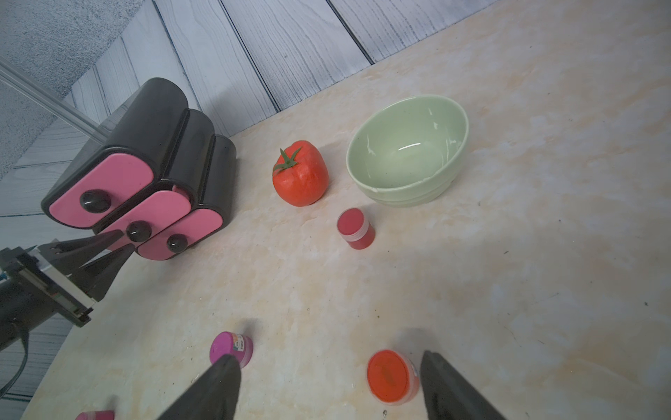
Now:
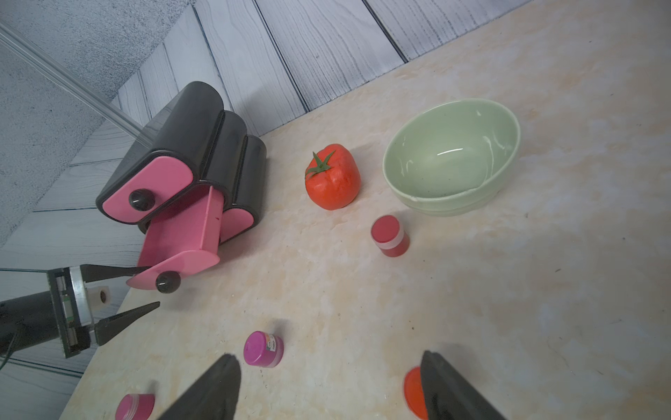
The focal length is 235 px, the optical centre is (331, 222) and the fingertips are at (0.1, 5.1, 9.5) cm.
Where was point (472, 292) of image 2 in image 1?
[432, 277]
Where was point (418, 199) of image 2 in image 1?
[379, 190]
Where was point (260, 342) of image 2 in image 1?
[227, 343]
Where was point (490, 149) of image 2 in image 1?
[445, 143]
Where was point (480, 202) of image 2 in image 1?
[436, 192]
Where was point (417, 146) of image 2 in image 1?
[380, 142]
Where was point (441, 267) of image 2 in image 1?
[404, 256]
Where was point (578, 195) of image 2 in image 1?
[522, 183]
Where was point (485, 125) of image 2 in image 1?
[439, 120]
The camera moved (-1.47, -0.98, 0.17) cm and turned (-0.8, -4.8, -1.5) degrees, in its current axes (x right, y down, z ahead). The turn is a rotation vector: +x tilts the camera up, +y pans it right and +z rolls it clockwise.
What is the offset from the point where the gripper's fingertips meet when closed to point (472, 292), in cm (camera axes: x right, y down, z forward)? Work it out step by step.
Match in image 1: (432, 277)
Lens distortion: small
Without the rotation = (432, 277) rotated by (0.8, 4.8, 1.5) degrees = (454, 279)
Disparity in x = 454 - 472 = -18 px
Pixels from centre = 454 - 331 = 123 px
Depth = (focal length · move right - pixels from centre · move ahead) / disparity = (235 · (-1.47) - 123 · 0.17) / (-18) = (-345.45 - 20.91) / (-18) = -366.36 / (-18) = 20.4 cm
Right of the camera ≈ 12.4 cm
Down from the camera ≈ 5.6 cm
Offset = (right, down, depth) - fingertips = (12.4, 5.6, 20.4) - (0.1, 5.1, 9.5) = (12.3, 0.5, 10.9) cm
Is that point where the fingertips would close? no
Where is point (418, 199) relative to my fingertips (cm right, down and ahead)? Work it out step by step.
Match in image 1: (379, 190)
Lens distortion: small
Without the rotation = (379, 190) rotated by (0.8, 4.8, 1.5) degrees = (401, 187)
Disparity in x = 401 - 418 = -17 px
Pixels from centre = 401 - 331 = 70 px
Depth = (focal length · move right - pixels from centre · move ahead) / disparity = (235 · (-1.47) - 70 · 0.17) / (-17) = (-345.45 - 11.9) / (-17) = -357.35 / (-17) = 21.0 cm
Right of the camera ≈ 7.9 cm
Down from the camera ≈ -1.9 cm
Offset = (right, down, depth) - fingertips = (7.9, -1.9, 21.0) - (0.1, 5.1, 9.5) = (7.8, -7.0, 11.5) cm
Is that point where the fingertips would close? no
